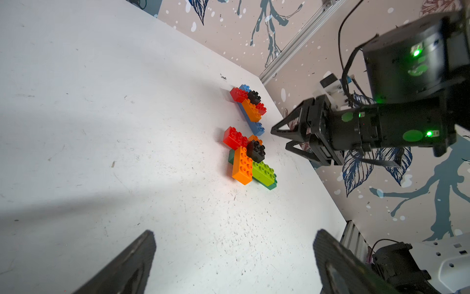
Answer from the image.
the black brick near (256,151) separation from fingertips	9 inches
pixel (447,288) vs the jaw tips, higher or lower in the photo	lower
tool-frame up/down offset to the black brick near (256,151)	down 3 inches
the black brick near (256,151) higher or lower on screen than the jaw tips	higher
